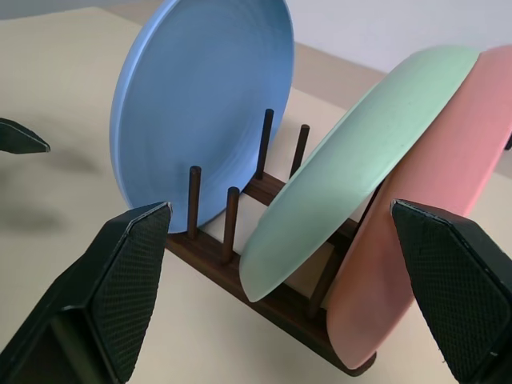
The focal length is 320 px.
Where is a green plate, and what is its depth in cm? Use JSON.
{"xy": [374, 135], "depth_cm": 12.2}
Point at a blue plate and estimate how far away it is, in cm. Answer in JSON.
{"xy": [209, 63], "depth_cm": 22.7}
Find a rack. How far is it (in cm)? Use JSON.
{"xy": [299, 315], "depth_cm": 23.1}
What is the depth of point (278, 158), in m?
0.394
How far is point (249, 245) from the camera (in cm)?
16.7
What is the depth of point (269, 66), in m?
0.286
